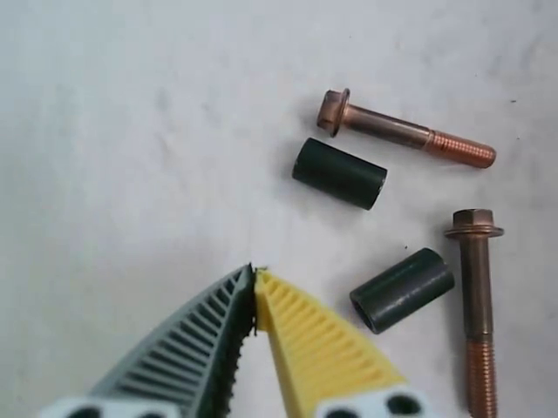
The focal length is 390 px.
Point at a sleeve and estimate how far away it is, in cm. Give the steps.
Location: (340, 174)
Opposite edges: (297, 156), (380, 191)
Size in pixels = √((380 - 297)² + (191 - 156)²) = 90 px
Real size ≈ 3.5 cm
Distance from the camera = focal length × real size / size in pixels = 390 × 3.5 / 90 = 15.2 cm
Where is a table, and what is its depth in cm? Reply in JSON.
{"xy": [132, 131], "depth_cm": 17.8}
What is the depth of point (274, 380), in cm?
14.6
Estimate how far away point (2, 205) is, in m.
0.172
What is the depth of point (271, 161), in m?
0.171
